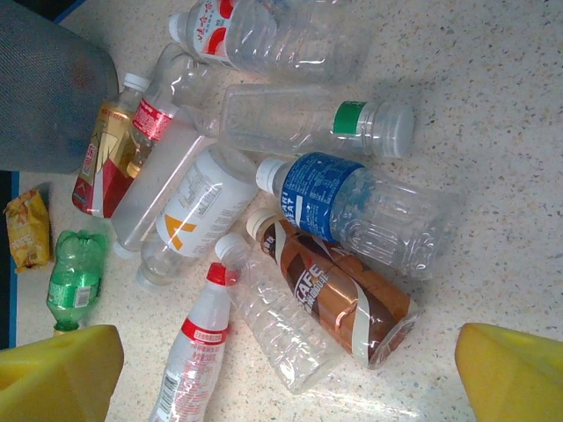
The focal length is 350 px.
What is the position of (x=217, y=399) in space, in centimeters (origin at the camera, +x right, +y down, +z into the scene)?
(-7.1, 20.2, 37.4)

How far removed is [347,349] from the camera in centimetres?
23.3

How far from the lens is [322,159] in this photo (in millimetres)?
260

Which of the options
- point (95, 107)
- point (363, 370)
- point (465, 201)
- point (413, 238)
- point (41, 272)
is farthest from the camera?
point (41, 272)

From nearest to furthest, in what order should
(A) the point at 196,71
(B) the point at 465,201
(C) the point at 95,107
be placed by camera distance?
1. (B) the point at 465,201
2. (A) the point at 196,71
3. (C) the point at 95,107

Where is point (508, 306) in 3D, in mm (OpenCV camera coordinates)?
(154, 63, 232)

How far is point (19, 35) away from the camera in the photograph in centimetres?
40.0

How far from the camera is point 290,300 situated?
310 millimetres

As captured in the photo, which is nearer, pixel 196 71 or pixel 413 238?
pixel 413 238

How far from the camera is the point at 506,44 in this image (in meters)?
0.241

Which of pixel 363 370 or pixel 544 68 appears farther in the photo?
pixel 363 370

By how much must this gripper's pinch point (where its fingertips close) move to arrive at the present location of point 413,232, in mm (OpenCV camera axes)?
(80, -23, 119)

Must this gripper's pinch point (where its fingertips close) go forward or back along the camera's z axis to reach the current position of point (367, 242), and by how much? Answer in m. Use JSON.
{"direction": "forward", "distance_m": 0.141}

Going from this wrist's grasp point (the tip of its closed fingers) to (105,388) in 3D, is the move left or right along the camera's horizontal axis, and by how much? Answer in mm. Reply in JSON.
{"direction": "left", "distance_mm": 46}

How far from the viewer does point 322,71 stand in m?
0.269

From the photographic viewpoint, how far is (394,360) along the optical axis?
272 millimetres

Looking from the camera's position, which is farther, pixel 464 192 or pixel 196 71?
pixel 196 71

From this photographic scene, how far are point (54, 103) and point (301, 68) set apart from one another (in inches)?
13.79

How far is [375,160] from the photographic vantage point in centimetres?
29.0

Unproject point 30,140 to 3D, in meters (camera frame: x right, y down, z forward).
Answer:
(-0.325, -0.096, 0.438)

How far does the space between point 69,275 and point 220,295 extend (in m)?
0.263

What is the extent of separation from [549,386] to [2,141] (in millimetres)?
542

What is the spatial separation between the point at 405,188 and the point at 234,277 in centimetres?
18.7

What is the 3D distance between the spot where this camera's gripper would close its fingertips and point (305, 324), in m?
0.206

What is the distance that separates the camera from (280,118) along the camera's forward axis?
10.95 inches

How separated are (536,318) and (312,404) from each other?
0.194 meters

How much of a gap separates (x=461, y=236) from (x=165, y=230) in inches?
10.15
